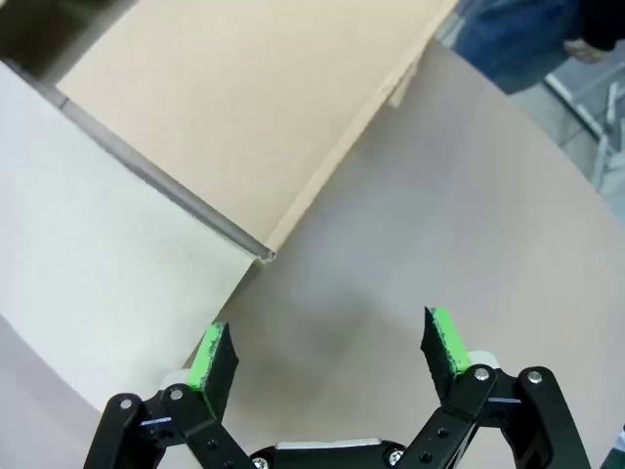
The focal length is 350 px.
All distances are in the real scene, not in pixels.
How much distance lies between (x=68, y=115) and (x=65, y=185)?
37 mm

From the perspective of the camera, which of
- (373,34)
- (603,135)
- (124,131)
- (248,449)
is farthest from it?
(603,135)

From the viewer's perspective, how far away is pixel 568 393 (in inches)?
10.53

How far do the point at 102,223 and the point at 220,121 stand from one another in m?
0.07

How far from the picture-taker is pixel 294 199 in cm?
14.2

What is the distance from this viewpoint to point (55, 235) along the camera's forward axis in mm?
134

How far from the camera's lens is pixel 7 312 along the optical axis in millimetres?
128

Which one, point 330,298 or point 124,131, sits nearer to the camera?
point 124,131

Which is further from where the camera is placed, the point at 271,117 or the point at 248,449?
the point at 248,449

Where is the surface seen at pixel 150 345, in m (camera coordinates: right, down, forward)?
(-0.068, 0.043, 0.136)

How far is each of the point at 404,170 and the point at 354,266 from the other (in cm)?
8.5

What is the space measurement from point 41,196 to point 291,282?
0.556 feet

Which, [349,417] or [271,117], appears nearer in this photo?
[271,117]

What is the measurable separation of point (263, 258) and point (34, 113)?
0.471 ft

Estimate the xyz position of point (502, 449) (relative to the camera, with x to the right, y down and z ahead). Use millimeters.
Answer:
(173, 189, 254)

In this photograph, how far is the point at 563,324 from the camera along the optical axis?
273 millimetres

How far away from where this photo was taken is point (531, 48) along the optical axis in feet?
2.88

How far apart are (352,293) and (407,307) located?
0.04 metres

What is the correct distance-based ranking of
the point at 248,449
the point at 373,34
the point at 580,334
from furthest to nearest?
the point at 580,334, the point at 248,449, the point at 373,34

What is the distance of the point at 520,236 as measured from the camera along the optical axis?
0.902 ft

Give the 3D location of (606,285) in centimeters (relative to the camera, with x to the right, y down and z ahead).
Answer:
(31.2, 4.5, 28.4)

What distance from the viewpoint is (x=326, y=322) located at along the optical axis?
24.9 centimetres

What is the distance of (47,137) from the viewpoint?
135 millimetres
